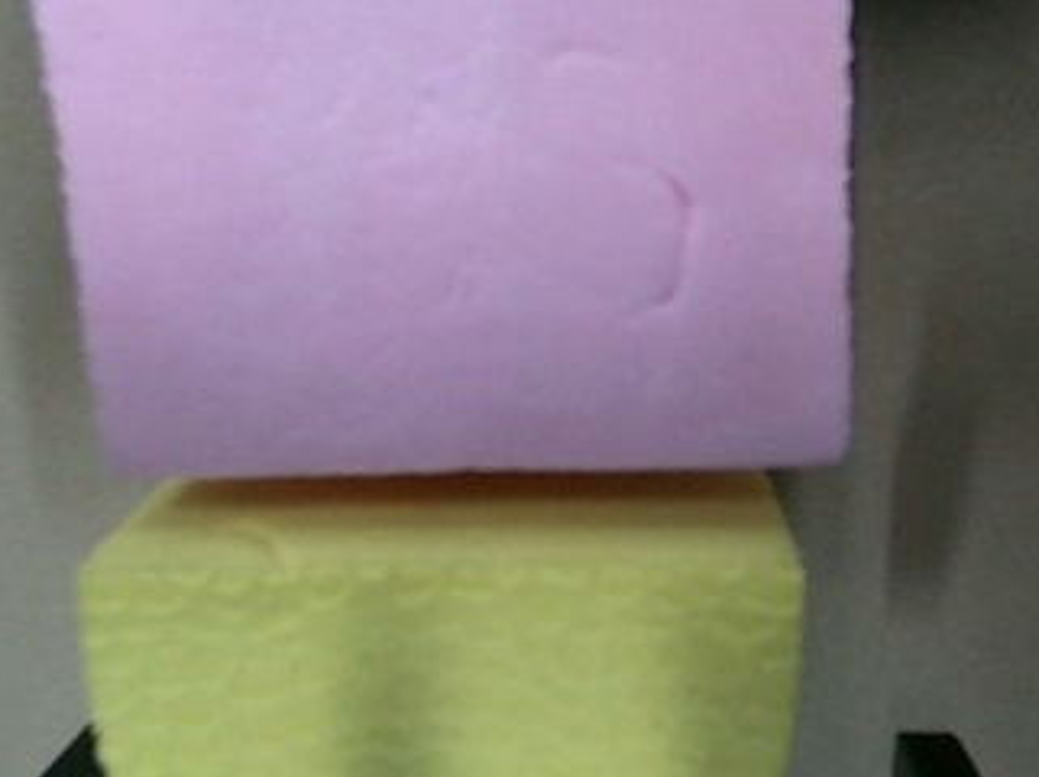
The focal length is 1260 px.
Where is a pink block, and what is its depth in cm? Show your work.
Pixel: (435, 85)
Edge pixels: (49, 88), (846, 74)
Size in the image = √((846 − 49)² + (88 − 74)²) = 797 px
True size ≈ 6.1 cm
Distance = focal length × true size ÷ size in the image = 1260 × 6.1 ÷ 797 = 9.6 cm
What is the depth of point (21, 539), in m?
0.168
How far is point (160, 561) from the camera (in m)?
0.103
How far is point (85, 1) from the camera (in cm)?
9.4
